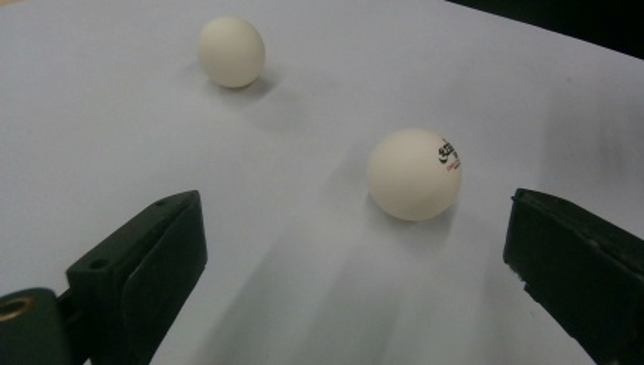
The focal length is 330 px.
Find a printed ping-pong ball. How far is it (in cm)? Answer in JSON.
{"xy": [415, 169], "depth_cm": 12.6}
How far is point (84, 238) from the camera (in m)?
0.131
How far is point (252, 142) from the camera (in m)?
0.176
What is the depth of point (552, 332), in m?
0.124
